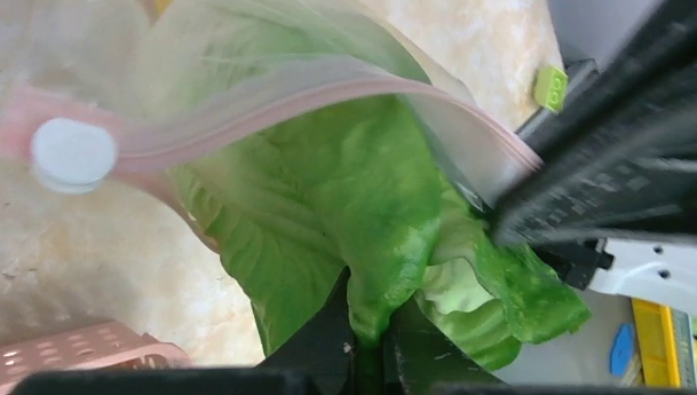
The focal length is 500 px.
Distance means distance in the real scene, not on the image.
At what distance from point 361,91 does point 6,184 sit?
0.842ft

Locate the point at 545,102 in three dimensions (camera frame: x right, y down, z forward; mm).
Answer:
(232, -112, 575)

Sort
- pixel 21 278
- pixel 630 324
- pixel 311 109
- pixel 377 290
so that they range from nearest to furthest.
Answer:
pixel 377 290
pixel 311 109
pixel 21 278
pixel 630 324

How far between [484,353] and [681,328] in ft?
2.532

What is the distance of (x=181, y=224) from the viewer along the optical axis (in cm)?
34.1

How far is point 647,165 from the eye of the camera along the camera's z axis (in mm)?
109

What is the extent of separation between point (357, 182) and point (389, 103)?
0.79 inches

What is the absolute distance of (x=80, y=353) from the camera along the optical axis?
0.259m

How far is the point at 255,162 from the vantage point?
0.140m

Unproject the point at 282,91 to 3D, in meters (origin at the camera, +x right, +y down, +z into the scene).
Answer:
(-0.016, -0.026, 0.123)

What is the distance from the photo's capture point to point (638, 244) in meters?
0.378

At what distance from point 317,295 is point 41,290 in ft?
0.787

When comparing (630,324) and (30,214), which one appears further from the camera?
(630,324)

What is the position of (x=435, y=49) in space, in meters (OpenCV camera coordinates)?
(0.084, -0.141, 0.476)

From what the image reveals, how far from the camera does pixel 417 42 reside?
46.1 cm

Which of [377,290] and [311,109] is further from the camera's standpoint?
[311,109]

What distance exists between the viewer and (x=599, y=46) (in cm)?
64.7

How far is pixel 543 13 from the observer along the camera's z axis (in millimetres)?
581

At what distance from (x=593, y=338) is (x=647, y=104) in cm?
72.6

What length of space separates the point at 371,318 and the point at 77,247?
0.267m

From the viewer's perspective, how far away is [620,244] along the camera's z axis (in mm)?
383

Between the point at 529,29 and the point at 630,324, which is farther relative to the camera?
the point at 630,324

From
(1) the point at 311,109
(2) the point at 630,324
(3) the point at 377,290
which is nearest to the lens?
(3) the point at 377,290
